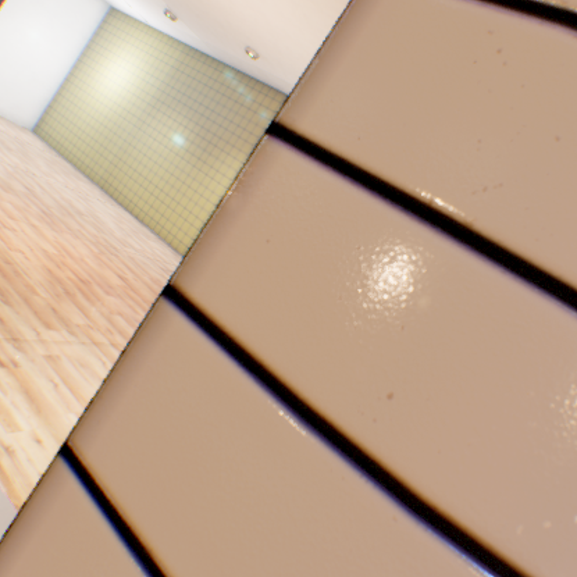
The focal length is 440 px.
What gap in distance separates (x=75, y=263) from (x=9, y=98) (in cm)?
968

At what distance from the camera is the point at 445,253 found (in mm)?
494

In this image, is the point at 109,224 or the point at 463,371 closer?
the point at 463,371

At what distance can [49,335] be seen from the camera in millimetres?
4476

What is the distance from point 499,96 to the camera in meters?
0.49

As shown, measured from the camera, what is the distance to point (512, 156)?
1.55 ft

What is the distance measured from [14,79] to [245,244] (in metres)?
15.5

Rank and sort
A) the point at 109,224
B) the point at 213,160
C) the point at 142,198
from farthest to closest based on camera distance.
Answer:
1. the point at 142,198
2. the point at 213,160
3. the point at 109,224

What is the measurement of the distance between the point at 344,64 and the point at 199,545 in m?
0.65

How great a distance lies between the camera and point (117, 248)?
27.0ft

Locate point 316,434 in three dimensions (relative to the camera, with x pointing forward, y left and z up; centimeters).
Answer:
(54, -4, -17)

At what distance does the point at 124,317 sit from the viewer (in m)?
5.76

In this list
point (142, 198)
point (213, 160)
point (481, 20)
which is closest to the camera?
point (481, 20)

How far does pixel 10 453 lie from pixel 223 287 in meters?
3.05

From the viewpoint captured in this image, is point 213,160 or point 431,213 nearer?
point 431,213

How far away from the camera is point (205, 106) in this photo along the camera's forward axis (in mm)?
11085

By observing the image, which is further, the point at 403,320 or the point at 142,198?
the point at 142,198

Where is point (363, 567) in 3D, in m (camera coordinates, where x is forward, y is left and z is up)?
(0.50, -0.09, -0.30)

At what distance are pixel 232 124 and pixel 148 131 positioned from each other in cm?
265

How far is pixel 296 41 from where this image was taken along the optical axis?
6.49 m

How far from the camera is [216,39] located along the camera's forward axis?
9.37m

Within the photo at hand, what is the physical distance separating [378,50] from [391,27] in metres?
0.04

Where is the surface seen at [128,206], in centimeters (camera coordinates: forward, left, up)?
(1171, 395, 213)
